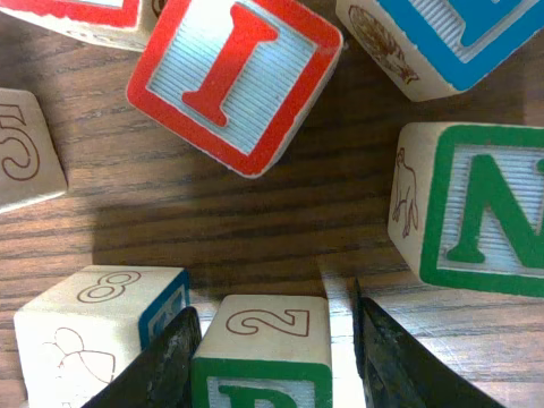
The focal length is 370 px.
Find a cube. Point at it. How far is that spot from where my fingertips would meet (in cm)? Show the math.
Where the fingertips would meet: at (268, 337), depth ≈ 9.5 cm
Cube: at (503, 188), depth ≈ 6.2 cm
Ahead = object depth − fingertip depth = 6.2 − 9.5 = -3.3 cm
Right of the fingertips ≈ 4.0 cm
Down from the fingertips ≈ -3.7 cm
Total distance = √(ahead² + right² + down²) = √((-3.3)² + 4.0² + (-3.7)²) = 6.4 cm
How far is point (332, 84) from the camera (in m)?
0.091
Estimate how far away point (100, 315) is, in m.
0.080
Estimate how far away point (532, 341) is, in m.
0.097
